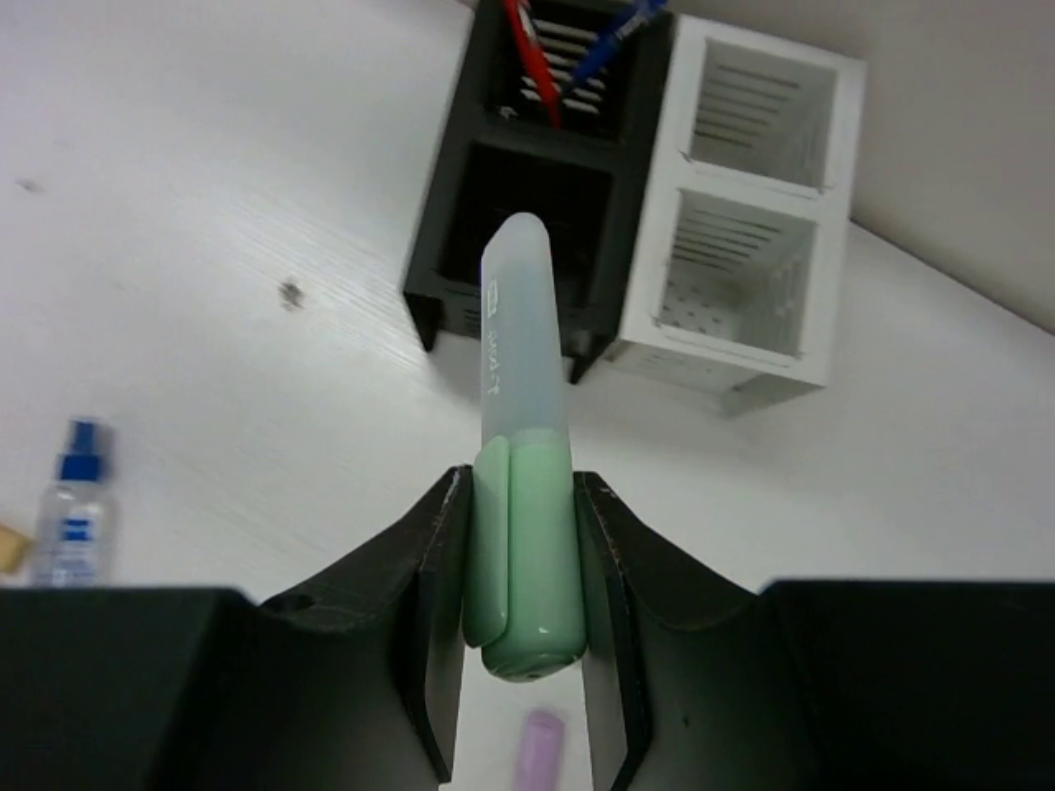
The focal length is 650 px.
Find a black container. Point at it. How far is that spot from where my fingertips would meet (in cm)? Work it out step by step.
Where the fingertips would meet: at (521, 484), depth: about 14.9 cm
Black container: at (577, 173), depth: about 34.1 cm
Ahead = object depth - fingertip depth = 34.1 - 14.9 = 19.2 cm
Right of the fingertips: about 2.9 cm
Down from the fingertips: about -13.6 cm
Distance = sqrt(ahead^2 + right^2 + down^2) = sqrt(19.2^2 + 2.9^2 + (-13.6)^2) = 23.7 cm
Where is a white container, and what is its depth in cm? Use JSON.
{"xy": [731, 304], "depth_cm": 44.3}
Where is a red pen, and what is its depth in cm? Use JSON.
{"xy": [551, 94], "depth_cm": 37.6}
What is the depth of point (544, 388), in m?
0.148
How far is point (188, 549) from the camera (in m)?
0.408
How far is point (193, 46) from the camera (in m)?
0.468
